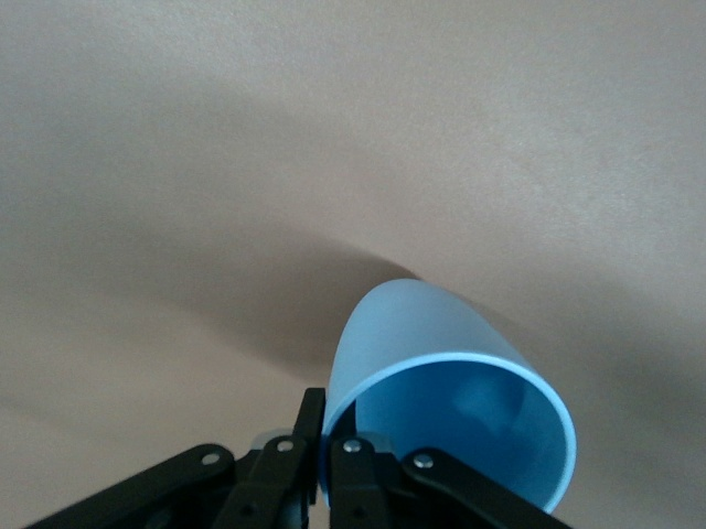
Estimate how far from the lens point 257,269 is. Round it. Point 257,269 has a depth from the camera of 23 cm.
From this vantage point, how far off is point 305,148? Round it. The depth at point 305,148 is 21 cm.
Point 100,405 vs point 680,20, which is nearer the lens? The nearer to the camera, of point 100,405 and point 680,20, is point 680,20.
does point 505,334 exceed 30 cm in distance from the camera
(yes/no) no
